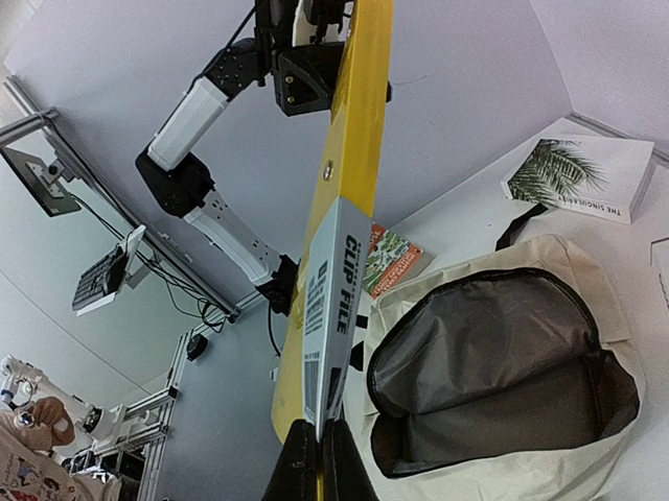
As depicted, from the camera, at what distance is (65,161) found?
691mm

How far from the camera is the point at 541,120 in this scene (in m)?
0.732

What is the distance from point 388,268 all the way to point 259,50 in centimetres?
46.2

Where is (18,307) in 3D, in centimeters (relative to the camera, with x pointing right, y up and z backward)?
(-164.0, -29.8, -141.0)

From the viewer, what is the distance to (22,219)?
1.174 m

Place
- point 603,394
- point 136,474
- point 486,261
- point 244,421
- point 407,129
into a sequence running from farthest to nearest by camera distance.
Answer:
point 136,474 > point 407,129 > point 244,421 > point 486,261 > point 603,394

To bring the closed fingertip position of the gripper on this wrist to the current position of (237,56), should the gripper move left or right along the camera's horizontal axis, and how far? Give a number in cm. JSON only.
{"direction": "left", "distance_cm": 11.2}

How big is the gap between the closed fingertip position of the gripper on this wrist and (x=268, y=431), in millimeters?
585

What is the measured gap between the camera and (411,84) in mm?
687

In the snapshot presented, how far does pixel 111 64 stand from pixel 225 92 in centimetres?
42.9

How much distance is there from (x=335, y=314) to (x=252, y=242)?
575mm

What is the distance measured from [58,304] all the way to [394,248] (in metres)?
1.638

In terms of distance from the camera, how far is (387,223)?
863 millimetres

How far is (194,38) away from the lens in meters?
0.608

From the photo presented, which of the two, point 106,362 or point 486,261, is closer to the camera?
point 486,261

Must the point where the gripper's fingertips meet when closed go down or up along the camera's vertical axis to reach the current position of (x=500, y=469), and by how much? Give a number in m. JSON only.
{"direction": "down", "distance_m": 0.154}

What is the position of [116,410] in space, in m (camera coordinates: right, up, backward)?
(-0.663, -0.503, -0.927)

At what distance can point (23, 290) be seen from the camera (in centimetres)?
136.2

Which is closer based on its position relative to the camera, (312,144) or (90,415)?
(312,144)

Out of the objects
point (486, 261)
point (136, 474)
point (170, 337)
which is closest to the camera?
point (486, 261)

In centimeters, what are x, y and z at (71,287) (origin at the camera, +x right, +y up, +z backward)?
(-117.9, -16.7, -137.3)

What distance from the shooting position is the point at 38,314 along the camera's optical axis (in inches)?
56.76

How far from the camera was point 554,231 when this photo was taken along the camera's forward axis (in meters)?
0.523

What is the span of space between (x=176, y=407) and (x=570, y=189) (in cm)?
101.2

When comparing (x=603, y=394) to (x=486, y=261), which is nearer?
(x=603, y=394)

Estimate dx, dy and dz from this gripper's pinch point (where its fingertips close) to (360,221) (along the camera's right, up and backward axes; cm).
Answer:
(0.7, 5.9, -0.3)

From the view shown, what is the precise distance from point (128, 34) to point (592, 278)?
94.1cm
